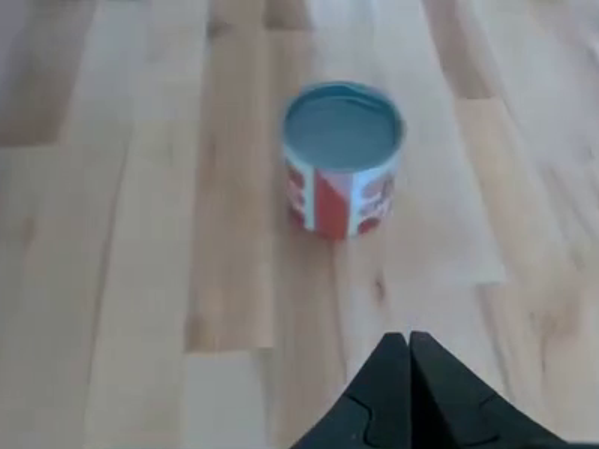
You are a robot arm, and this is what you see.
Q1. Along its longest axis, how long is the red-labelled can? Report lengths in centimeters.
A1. 8.3 centimetres

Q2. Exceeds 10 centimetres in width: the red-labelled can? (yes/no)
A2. No

